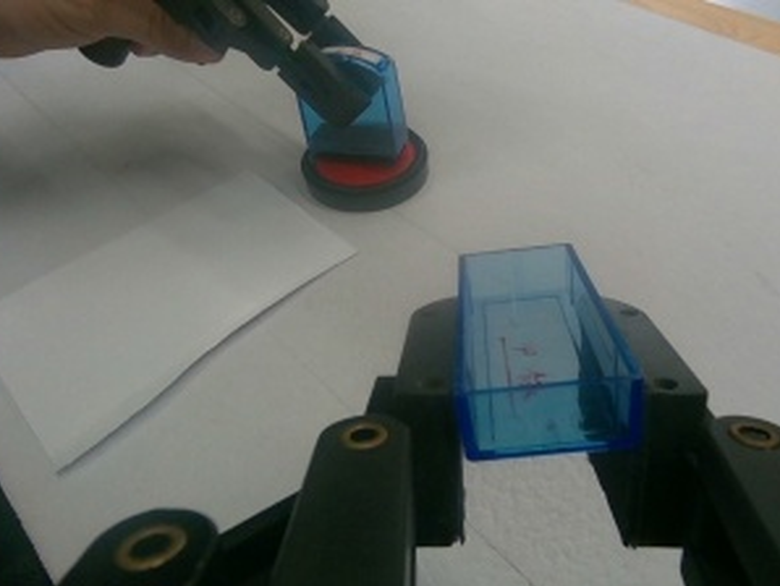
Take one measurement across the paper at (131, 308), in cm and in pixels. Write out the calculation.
Physical size ≈ 14.8 cm
Edge pixels: (14, 395), (281, 197)
Apparent size = √((281 - 14)² + (395 - 197)²) = 332 px
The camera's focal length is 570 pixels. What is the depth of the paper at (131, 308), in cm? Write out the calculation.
Distance from the camera = focal length · physical size / apparent size = 570 · 14.8 / 332 = 25.4 cm
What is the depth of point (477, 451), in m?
0.077
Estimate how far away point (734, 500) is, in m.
0.062
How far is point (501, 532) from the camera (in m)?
0.193
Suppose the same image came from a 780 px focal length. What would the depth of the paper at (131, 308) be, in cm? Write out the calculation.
Distance from the camera = focal length · physical size / apparent size = 780 · 14.8 / 332 = 34.8 cm
